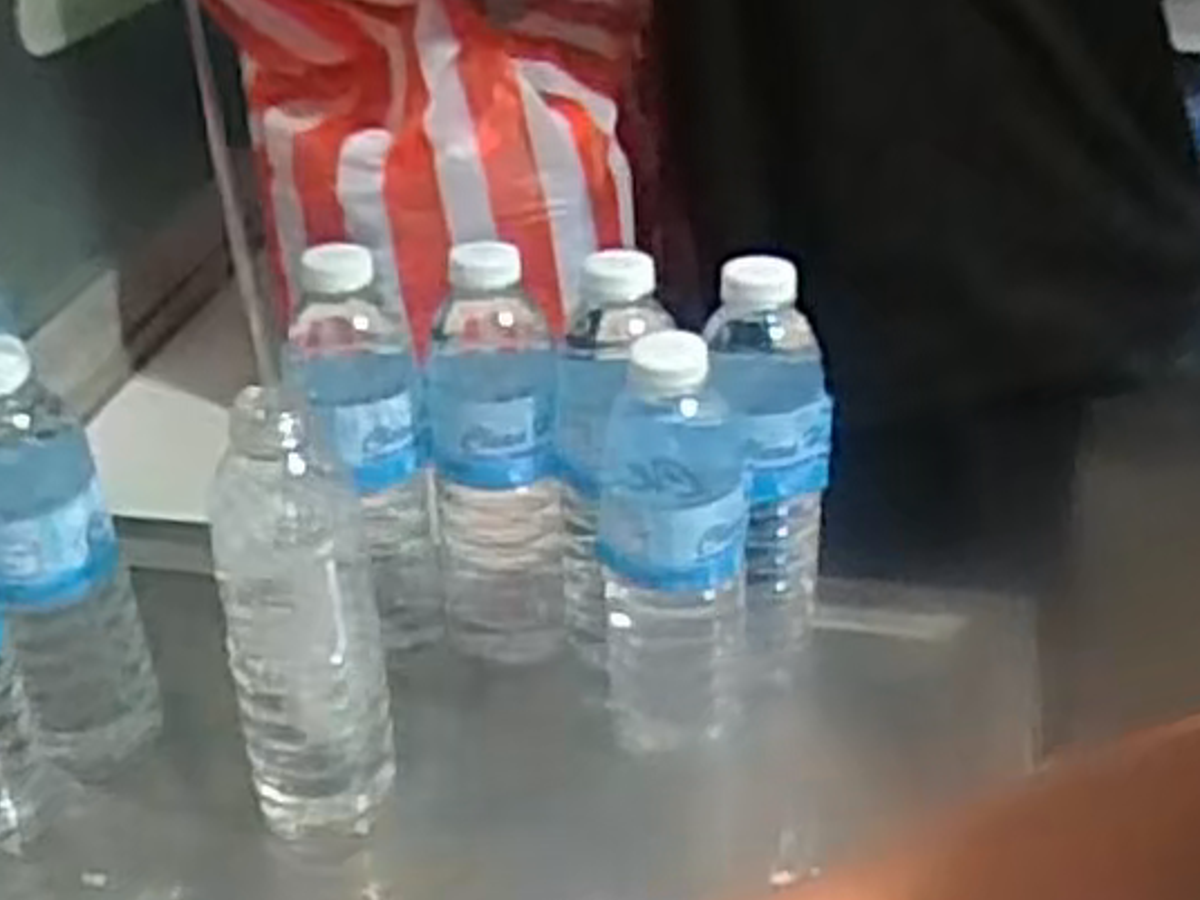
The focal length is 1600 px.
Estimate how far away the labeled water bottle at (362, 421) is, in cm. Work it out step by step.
Endpoints: (299, 260), (440, 633)
Physical size: about 18.5 cm
Apparent size = sqrt((440 - 299)^2 + (633 - 260)^2) = 399 px
Distance = focal length * physical size / apparent size = 1600 * 18.5 / 399 = 74.2 cm
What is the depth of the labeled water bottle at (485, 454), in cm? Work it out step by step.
Endpoints: (482, 241), (501, 664)
Physical size: about 19.8 cm
Apparent size = sqrt((501 - 482)^2 + (664 - 241)^2) = 423 px
Distance = focal length * physical size / apparent size = 1600 * 19.8 / 423 = 74.9 cm
